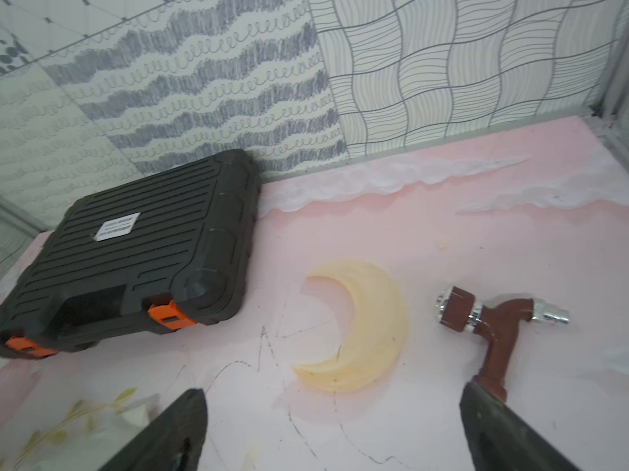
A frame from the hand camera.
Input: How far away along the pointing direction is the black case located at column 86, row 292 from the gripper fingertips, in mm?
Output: Around 244 mm to go.
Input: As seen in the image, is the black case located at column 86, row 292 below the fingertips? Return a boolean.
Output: False.
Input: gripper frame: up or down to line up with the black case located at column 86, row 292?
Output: It's down.
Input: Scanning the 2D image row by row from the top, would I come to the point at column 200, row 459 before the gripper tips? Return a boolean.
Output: False.
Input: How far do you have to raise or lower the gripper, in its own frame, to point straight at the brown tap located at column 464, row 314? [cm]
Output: It's 8.2 cm down in the gripper's frame.
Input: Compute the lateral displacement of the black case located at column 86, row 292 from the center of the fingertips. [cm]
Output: 33.2 cm to the left or so.
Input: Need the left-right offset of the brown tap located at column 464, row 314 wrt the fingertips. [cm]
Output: About 12.1 cm to the right, I think.
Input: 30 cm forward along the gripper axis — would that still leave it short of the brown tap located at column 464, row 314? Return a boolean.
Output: false
